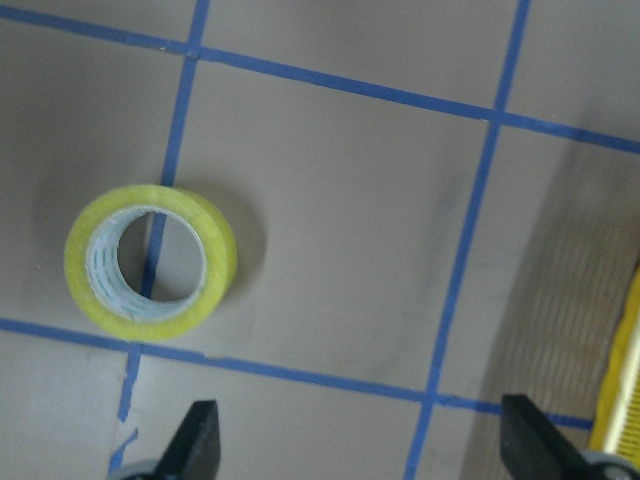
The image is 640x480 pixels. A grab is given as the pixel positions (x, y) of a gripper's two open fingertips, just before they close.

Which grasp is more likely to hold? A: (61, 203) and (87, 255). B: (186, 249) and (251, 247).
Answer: B

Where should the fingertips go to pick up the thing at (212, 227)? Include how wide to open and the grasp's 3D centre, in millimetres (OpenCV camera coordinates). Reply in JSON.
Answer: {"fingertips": [[121, 177], [146, 229]], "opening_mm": 42, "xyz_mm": [-139, -28, 344]}

